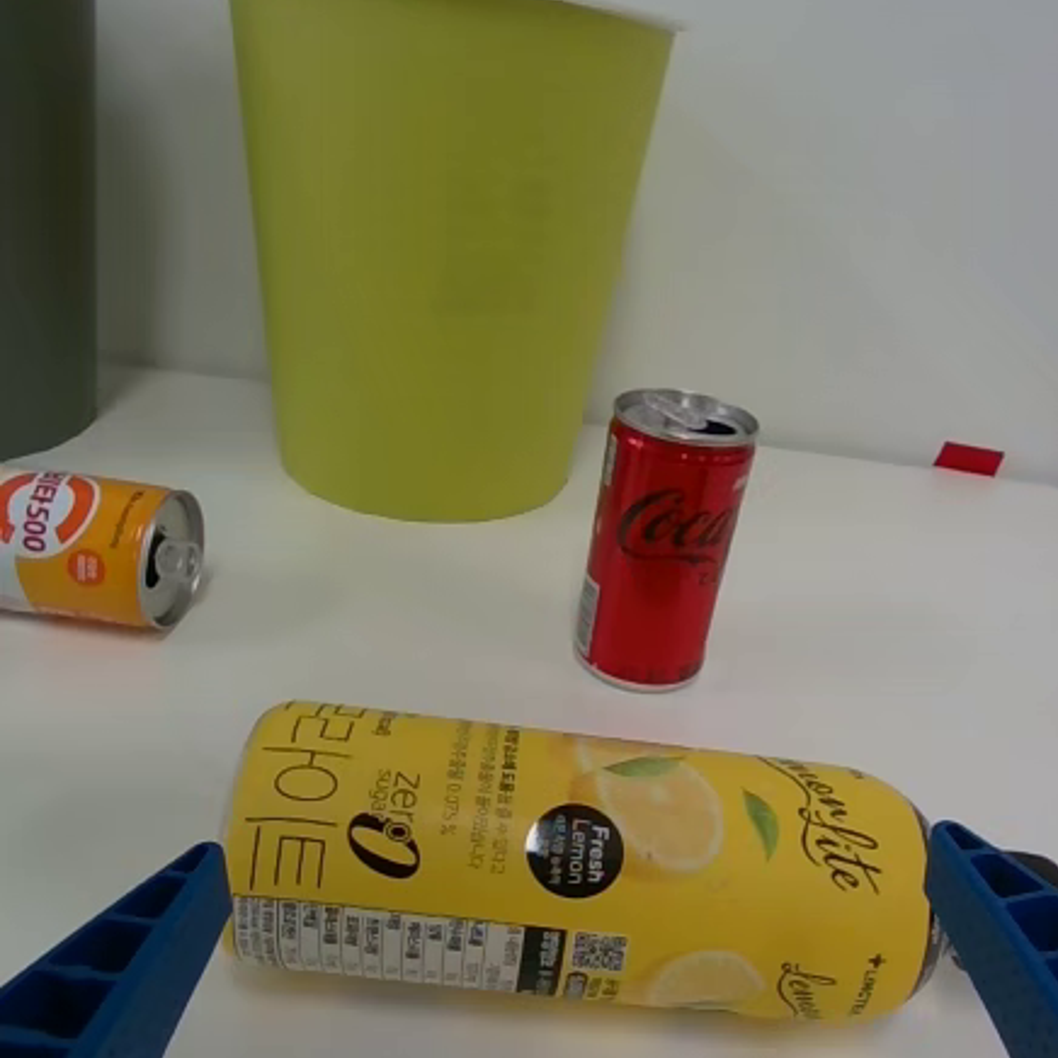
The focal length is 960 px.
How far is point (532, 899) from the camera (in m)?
0.208
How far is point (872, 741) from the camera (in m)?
0.357
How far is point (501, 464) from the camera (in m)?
0.460
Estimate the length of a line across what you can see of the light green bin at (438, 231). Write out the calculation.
Actual size ≈ 16.9 cm
Edges: (254, 220), (617, 283)
Size in pixels = √((617 - 254)² + (283 - 220)²) = 368 px
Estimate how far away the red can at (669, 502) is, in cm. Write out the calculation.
Actual size ≈ 11.1 cm
Edges: (633, 686), (691, 394)
Size in pixels = √((691 - 633)² + (686 - 394)²) = 298 px
Distance = focal length × actual size / size in pixels = 960 × 11.1 / 298 = 35.8 cm
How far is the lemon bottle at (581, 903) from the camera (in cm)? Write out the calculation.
Actual size ≈ 6.0 cm
Edges: (570, 997), (601, 740)
Size in pixels = √((601 - 570)² + (997 - 740)²) = 259 px
Distance = focal length × actual size / size in pixels = 960 × 6.0 / 259 = 22.2 cm
